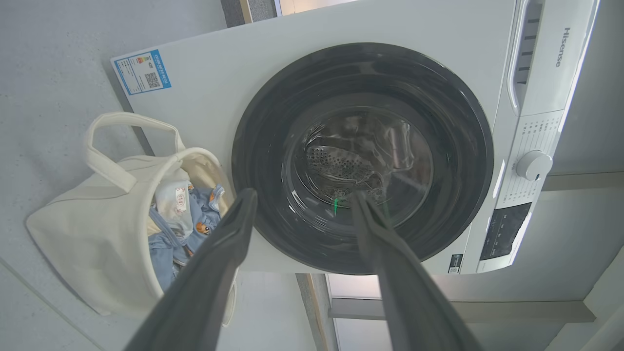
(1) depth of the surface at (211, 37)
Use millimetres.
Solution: 409 mm.
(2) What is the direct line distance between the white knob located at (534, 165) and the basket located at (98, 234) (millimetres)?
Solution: 708 mm.
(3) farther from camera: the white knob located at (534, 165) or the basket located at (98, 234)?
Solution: The white knob.
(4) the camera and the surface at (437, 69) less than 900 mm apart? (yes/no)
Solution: Yes.
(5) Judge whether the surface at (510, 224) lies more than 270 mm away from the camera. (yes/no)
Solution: Yes.
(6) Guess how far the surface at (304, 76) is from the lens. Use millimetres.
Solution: 389 mm.
